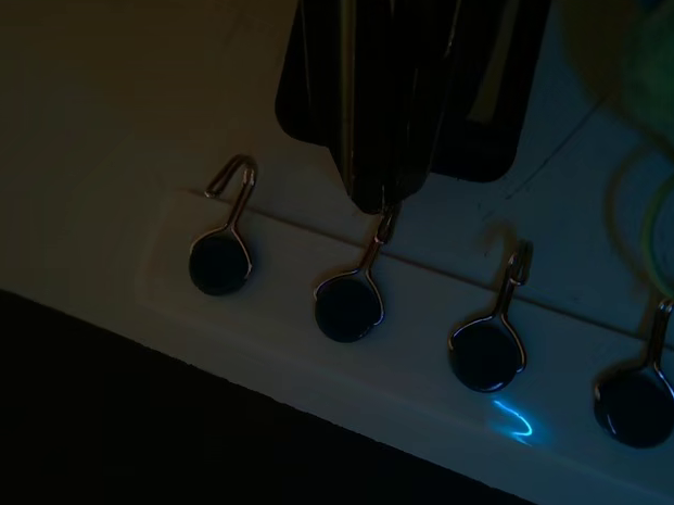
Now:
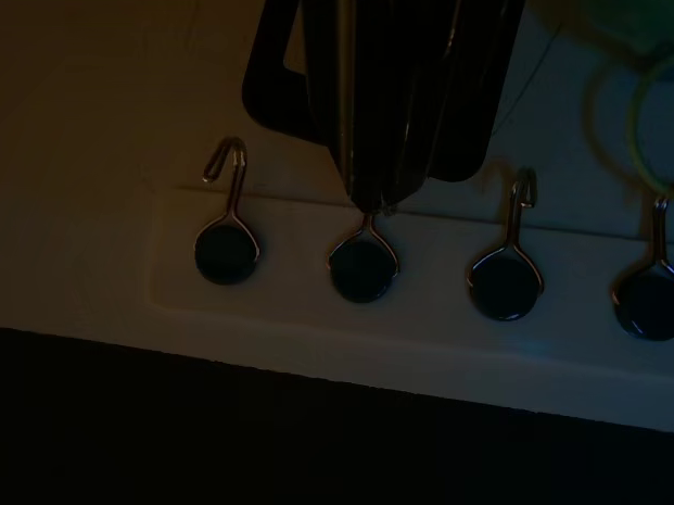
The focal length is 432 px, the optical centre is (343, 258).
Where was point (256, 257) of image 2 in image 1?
[247, 274]
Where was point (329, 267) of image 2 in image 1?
[315, 299]
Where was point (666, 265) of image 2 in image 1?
[658, 370]
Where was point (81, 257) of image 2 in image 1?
[85, 239]
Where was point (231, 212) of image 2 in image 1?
[231, 226]
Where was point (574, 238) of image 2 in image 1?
[567, 323]
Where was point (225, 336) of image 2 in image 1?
[204, 343]
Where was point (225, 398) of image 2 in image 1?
[193, 403]
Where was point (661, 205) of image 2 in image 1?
[666, 308]
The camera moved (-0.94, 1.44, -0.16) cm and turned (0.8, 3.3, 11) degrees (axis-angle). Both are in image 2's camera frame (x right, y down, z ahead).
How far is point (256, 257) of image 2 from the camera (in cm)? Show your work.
Match in image 1: (247, 274)
Lens distortion: small
With the camera's turn undone = (247, 274) rotated by (-0.8, -3.3, -11) degrees = (226, 301)
Disparity in y = 301 - 257 = 44 px
Pixels from centre = 301 - 258 = 43 px
Depth = (focal length * move down - pixels from centre * move ahead) / disparity = (432 * 1.44 - 43 * (-0.16)) / 44 = (622.08 - (-6.88)) / 44 = 628.96 / 44 = 14.3 cm
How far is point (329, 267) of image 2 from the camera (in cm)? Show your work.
Match in image 1: (315, 299)
Lens distortion: small
With the camera's turn undone = (315, 299) rotated by (-0.8, -3.3, -11) degrees = (299, 312)
Disparity in y = 312 - 267 = 45 px
Pixels from centre = 312 - 258 = 54 px
Depth = (focal length * move down - pixels from centre * move ahead) / disparity = (432 * 1.44 - 54 * (-0.16)) / 45 = (622.08 - (-8.64)) / 45 = 630.72 / 45 = 14.0 cm
